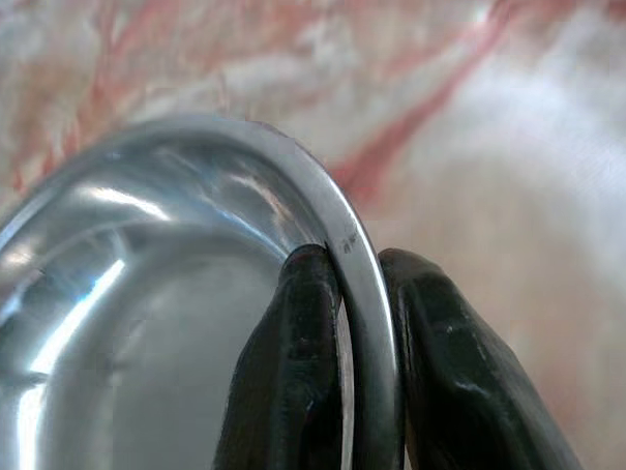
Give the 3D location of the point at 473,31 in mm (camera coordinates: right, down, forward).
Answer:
(63, -80, 164)

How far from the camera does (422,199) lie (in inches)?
5.51

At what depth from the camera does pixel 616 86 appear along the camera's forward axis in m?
0.132

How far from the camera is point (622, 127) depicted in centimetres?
12.6

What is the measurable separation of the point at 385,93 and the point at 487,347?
0.424 ft

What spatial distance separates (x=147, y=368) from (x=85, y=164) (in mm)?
75

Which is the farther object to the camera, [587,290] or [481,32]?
[481,32]

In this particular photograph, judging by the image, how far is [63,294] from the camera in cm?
15.7

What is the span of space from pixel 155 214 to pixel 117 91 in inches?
5.32

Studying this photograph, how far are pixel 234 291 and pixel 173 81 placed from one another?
0.477ft

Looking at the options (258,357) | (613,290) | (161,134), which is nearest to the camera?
(258,357)

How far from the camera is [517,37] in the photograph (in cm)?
15.5

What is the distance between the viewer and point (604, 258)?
114 mm

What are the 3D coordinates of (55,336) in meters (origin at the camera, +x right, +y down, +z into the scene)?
(-0.097, 0.038, 0.156)

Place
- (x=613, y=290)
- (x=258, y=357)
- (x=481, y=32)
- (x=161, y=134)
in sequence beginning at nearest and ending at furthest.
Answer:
(x=258, y=357), (x=613, y=290), (x=161, y=134), (x=481, y=32)

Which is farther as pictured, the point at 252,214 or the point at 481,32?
the point at 481,32

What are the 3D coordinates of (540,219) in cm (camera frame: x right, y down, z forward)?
(6.8, -0.4, 12.4)

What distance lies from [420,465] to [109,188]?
5.37 inches

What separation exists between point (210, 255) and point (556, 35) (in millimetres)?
146

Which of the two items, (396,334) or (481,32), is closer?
(396,334)

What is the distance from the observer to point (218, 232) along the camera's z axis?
0.475ft

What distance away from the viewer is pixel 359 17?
7.63 inches

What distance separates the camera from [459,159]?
0.142m
